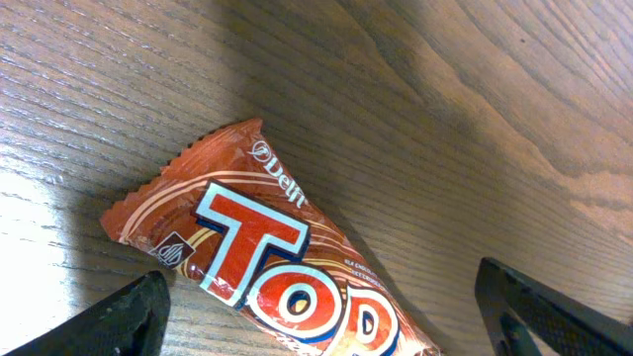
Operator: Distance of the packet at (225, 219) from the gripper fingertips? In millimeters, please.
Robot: Around 34 mm to the packet at (225, 219).
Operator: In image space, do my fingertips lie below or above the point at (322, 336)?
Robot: In the photo, the fingertips are above the point at (322, 336).
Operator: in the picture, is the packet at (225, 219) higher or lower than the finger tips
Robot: The packet at (225, 219) is higher in the picture.
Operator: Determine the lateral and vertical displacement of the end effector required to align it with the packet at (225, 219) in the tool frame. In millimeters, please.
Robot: Shift 26 mm left and 21 mm up.
